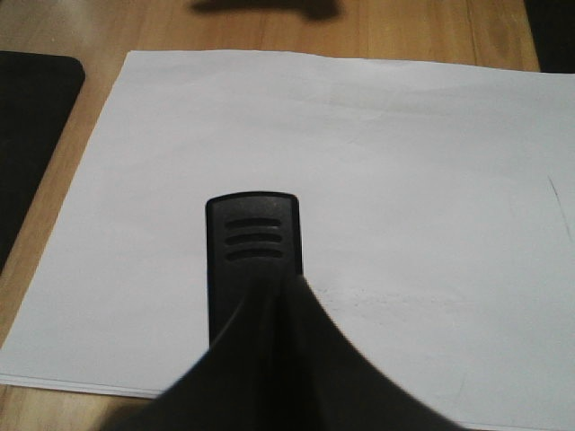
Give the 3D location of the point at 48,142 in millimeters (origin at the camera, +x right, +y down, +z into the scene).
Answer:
(-139, -33, 275)

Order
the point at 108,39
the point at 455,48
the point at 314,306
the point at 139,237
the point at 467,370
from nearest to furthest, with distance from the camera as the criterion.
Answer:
the point at 314,306 < the point at 467,370 < the point at 139,237 < the point at 455,48 < the point at 108,39

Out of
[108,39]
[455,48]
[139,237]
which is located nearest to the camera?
[139,237]

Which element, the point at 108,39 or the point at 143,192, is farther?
the point at 108,39

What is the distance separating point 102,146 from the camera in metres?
0.28

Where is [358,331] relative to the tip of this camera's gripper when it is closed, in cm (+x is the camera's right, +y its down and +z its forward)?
(4.0, 3.6, 9.3)

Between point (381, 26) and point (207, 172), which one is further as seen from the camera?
point (381, 26)

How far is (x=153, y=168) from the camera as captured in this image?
264 mm

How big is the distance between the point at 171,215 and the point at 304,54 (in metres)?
0.14

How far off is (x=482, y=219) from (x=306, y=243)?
9.4 cm

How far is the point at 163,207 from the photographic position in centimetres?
25.1

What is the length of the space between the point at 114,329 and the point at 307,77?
18.8 centimetres

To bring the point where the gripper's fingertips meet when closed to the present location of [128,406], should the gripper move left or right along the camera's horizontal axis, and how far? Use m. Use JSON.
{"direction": "left", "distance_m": 0.068}

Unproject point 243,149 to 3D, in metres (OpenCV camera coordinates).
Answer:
(-0.019, -0.028, 0.266)

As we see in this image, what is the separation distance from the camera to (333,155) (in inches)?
10.21

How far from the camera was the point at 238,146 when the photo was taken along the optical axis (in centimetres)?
26.7

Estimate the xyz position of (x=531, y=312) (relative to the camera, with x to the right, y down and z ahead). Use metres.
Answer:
(0.122, 0.056, 0.214)

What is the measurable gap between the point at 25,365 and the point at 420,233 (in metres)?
0.21

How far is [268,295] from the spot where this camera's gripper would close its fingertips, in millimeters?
20

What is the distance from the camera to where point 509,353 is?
20.6cm

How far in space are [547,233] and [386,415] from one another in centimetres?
21.3

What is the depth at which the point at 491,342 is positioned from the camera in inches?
8.20

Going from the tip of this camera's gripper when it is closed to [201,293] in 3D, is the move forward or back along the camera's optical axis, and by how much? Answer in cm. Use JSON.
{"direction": "forward", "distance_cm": 10.6}

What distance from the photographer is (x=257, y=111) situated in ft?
0.91

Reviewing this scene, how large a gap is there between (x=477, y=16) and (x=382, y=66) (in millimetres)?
83

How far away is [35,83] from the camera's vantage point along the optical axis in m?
0.30

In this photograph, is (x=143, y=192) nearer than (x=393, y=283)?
No
